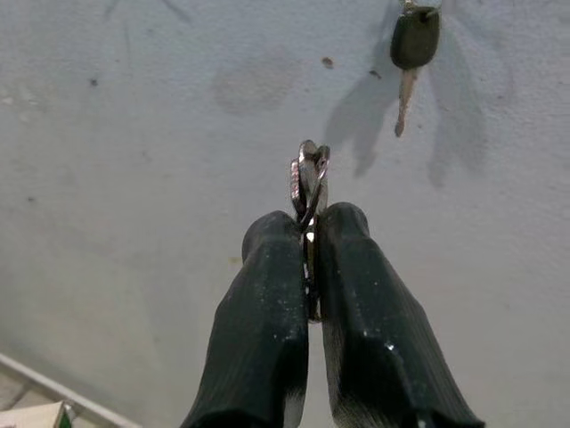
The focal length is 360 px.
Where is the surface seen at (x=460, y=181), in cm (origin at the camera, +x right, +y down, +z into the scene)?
(12.1, -1.9, 25.0)

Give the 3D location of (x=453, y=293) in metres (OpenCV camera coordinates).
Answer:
(0.137, 0.068, 0.294)

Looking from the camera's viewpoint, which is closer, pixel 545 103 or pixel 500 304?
pixel 545 103

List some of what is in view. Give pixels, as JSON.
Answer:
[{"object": "small key ring", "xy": [308, 183]}]

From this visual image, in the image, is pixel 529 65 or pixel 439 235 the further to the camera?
pixel 439 235

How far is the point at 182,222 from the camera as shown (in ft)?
1.282

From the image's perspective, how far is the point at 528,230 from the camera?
0.815 feet

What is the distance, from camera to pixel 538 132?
0.719 ft

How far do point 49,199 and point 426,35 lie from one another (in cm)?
48.8

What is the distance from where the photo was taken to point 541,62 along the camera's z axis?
0.203 m

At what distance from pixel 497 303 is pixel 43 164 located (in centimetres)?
51.1

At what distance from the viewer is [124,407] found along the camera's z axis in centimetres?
78.4

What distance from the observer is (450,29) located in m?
0.211

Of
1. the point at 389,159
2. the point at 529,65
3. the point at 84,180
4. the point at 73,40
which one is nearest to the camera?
the point at 529,65

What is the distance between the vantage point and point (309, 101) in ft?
0.879

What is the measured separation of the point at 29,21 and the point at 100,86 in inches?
3.52

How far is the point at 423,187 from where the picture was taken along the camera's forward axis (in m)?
0.262
